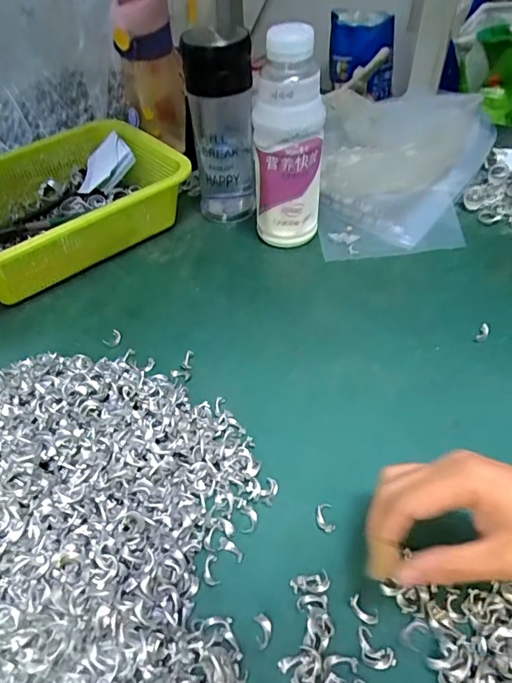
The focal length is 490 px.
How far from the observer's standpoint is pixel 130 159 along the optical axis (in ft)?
1.824

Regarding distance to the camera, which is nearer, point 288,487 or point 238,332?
point 288,487

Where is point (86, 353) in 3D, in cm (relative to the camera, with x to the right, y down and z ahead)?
(-15.6, 1.2, 44.2)

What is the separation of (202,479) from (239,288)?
8.88 inches

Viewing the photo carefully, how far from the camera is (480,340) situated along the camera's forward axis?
44.0 centimetres

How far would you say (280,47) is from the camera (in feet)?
1.378

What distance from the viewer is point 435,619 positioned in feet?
0.908

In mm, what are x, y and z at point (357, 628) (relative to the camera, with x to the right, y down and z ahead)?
(59, 168, 275)

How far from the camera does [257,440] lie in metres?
0.367

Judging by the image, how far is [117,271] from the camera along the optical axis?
52.6cm

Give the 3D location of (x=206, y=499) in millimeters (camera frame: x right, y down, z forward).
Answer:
(-35, 113, 336)

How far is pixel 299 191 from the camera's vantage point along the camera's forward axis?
496 mm

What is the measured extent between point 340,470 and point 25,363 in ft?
0.916

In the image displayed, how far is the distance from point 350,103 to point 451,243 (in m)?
0.303

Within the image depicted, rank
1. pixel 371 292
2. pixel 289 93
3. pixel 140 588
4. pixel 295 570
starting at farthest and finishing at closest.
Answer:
pixel 371 292 → pixel 289 93 → pixel 295 570 → pixel 140 588

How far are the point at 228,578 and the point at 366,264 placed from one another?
349 mm

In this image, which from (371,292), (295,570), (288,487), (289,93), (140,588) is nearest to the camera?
(140,588)

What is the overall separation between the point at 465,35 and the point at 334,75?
583 millimetres

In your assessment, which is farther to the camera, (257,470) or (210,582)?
(257,470)

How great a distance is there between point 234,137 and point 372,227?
0.602 ft

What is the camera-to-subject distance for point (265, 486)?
0.340 meters

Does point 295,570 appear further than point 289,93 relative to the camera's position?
No

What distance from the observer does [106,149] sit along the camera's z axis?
1.947 ft
